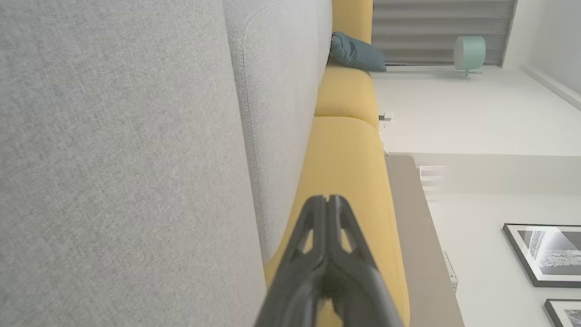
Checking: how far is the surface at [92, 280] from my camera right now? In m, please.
0.184 metres.
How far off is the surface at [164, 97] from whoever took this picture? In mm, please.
251 millimetres.
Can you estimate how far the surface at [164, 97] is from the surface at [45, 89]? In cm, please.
9.6 centimetres.
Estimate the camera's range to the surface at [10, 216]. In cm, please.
14.4 centimetres.
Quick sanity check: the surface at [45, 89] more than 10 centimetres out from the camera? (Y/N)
Y.
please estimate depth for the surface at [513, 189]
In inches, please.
82.0 inches.
